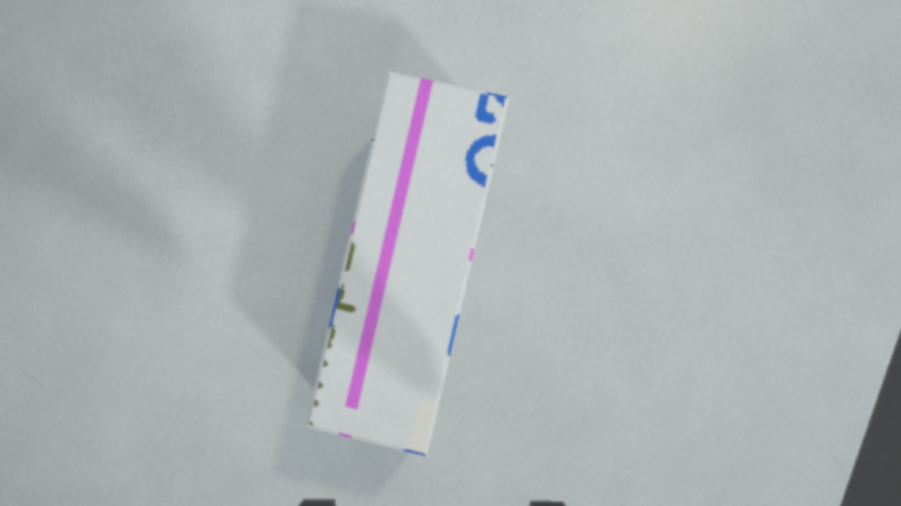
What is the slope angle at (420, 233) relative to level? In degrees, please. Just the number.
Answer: 0
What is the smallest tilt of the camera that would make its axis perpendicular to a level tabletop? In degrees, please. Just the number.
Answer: 4
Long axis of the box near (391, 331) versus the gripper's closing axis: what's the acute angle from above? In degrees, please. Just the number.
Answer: 77
